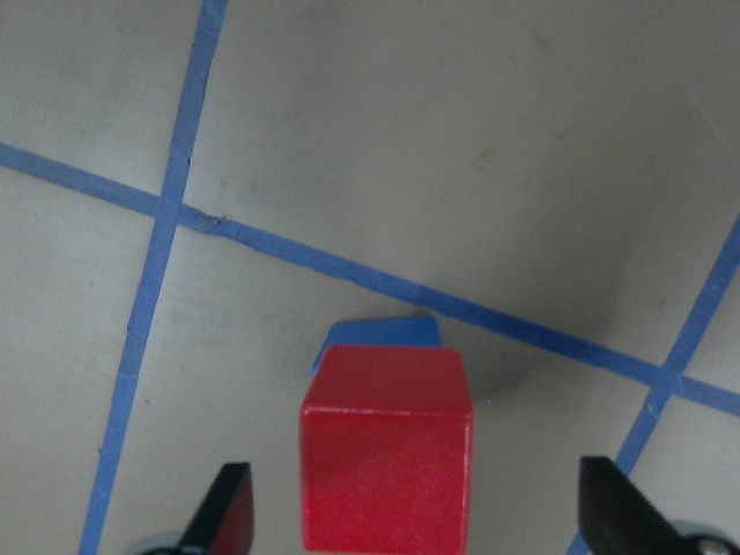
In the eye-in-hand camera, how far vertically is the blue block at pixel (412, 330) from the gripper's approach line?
Up 2.8 centimeters.
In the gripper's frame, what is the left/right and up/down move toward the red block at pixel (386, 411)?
Left 0.8 centimeters, up 2.2 centimeters.
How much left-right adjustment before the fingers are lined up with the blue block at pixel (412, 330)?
Right 0.5 centimeters.
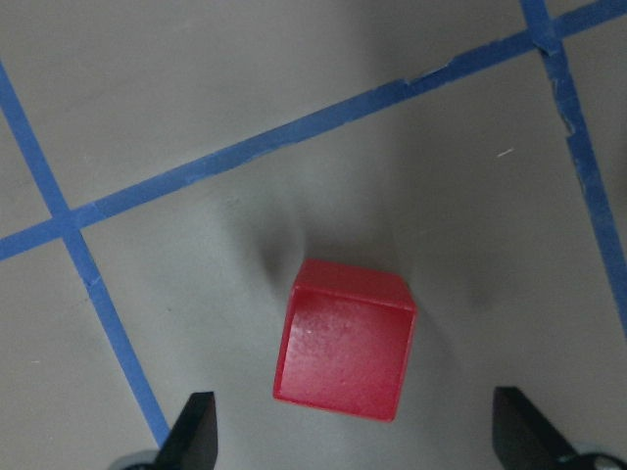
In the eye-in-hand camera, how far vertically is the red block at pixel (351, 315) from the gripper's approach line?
Up 2.7 centimeters.
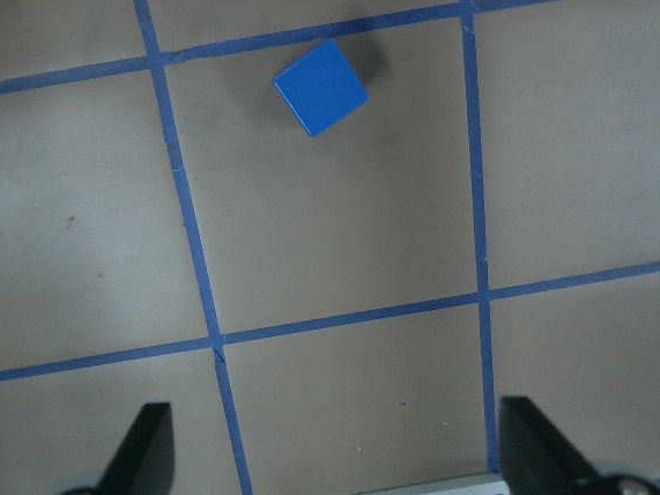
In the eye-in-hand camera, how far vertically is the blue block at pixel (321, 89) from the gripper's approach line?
Up 12.1 centimeters.
